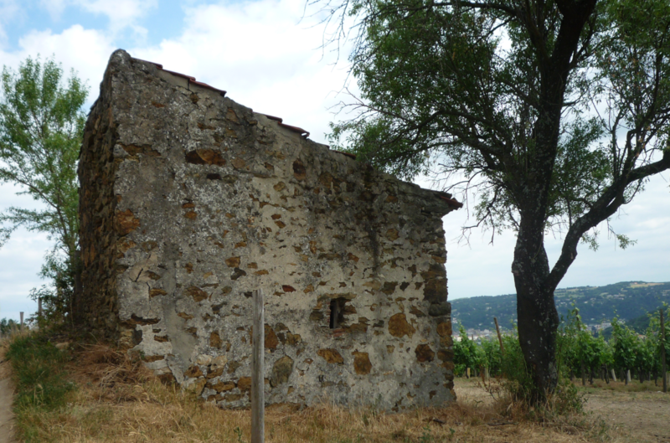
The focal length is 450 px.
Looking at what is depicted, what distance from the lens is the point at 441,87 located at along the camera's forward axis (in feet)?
24.7

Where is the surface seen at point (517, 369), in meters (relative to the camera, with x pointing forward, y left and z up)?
(6.85, -2.77, -2.25)

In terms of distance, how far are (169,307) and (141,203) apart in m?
1.21

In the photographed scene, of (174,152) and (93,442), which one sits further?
(174,152)

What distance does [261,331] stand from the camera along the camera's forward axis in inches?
145

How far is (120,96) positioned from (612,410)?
33.2 feet

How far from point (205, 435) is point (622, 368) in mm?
15733

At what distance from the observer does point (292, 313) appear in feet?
19.2

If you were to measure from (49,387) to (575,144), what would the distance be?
8.21 metres

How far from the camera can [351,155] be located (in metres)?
6.85

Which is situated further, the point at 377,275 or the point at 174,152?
the point at 377,275

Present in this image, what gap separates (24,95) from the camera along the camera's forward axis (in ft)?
51.3

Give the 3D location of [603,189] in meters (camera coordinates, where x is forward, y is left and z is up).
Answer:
(7.79, -4.63, 0.55)

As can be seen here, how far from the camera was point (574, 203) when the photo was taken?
8.19m

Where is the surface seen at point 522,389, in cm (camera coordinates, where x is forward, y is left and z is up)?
(666, -277, -249)

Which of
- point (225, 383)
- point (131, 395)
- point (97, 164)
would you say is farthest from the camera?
point (97, 164)

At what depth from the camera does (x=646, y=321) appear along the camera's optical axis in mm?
18750

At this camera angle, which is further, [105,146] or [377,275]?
[377,275]

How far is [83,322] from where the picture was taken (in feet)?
22.1

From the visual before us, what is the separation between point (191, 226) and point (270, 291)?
1.26m

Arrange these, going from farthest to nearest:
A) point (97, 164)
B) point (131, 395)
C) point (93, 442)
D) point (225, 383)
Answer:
point (97, 164) > point (225, 383) > point (131, 395) > point (93, 442)

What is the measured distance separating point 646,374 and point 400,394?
1290 centimetres

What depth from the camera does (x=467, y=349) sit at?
16.7 m
